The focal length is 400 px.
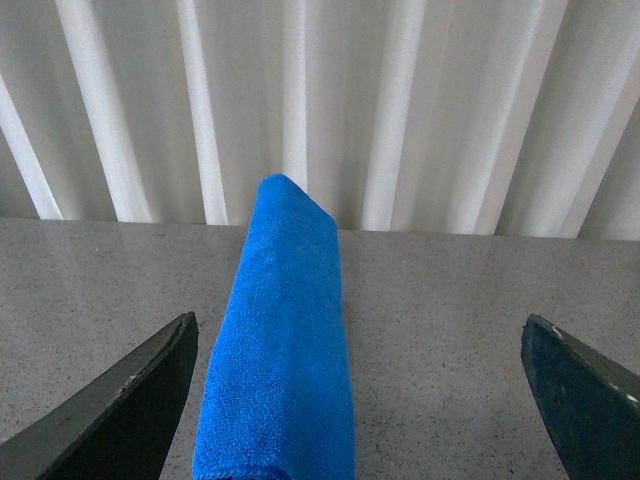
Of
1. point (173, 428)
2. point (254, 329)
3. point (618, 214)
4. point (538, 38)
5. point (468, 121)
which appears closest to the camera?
point (173, 428)

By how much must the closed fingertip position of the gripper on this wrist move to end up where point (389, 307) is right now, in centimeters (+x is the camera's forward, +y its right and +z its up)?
(43.3, 8.4, -6.1)

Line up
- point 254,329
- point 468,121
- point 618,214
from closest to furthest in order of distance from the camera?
1. point 254,329
2. point 468,121
3. point 618,214

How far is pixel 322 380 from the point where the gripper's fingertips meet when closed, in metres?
0.18

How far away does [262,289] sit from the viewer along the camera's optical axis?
0.32 metres

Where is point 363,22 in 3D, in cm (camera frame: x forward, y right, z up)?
(53.8, 5.9, 30.3)

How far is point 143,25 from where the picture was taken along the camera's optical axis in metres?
0.55

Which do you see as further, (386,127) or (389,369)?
(386,127)

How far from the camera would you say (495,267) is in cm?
62.9

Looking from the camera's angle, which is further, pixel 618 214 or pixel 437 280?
pixel 618 214

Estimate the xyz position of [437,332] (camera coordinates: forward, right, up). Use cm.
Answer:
(49.6, 14.6, -10.7)

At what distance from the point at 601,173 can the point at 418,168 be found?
0.30 m

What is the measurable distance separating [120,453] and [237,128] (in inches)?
23.45

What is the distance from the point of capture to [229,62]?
0.56 metres

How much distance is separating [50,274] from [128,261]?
10.4 cm

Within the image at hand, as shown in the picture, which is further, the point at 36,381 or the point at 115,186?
the point at 115,186

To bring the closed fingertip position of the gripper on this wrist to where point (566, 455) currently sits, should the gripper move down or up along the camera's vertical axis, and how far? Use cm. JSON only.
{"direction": "down", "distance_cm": 2.4}

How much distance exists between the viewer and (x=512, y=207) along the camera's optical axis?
70.6 centimetres

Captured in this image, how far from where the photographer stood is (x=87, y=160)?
0.68 metres

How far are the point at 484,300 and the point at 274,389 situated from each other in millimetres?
407

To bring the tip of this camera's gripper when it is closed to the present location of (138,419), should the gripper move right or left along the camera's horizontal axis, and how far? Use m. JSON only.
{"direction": "left", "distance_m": 0.043}

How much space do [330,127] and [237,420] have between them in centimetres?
48.0

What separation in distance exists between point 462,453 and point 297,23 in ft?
1.72

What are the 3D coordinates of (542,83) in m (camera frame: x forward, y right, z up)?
(0.581, 0.327, 0.239)

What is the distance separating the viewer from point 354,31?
21.36 inches

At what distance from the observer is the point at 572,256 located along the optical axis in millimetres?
666

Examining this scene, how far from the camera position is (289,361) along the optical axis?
26.1cm
